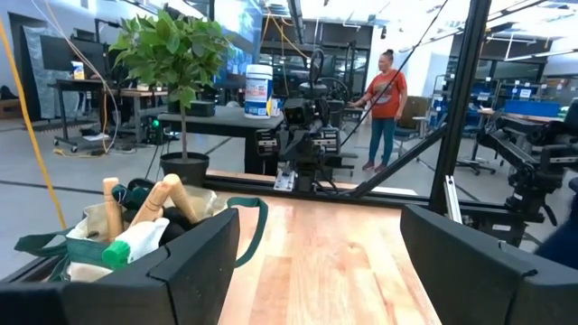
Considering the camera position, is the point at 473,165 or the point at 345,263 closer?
the point at 345,263

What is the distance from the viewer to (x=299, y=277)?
46.5 centimetres

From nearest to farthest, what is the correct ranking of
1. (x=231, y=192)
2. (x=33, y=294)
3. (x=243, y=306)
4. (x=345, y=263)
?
(x=33, y=294) < (x=243, y=306) < (x=345, y=263) < (x=231, y=192)

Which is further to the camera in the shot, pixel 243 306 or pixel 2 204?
pixel 2 204

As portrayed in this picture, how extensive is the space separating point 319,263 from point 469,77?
1.836ft

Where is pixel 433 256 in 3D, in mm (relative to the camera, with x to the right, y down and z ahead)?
(43, 27, 87)

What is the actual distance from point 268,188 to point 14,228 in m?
2.308

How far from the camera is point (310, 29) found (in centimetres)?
495.7

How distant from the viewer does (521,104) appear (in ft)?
14.149

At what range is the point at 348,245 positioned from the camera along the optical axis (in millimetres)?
574

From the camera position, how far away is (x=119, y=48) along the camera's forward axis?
584mm

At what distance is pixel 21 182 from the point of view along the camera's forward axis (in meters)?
2.800

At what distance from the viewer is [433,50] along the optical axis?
191.79 inches

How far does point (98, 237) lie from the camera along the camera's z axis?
32.5 cm

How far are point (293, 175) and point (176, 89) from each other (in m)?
0.419

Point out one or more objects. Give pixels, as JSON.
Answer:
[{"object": "person", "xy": [384, 107]}]

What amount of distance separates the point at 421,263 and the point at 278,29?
5022mm

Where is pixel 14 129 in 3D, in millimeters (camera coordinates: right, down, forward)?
(-4444, -584, 4653)
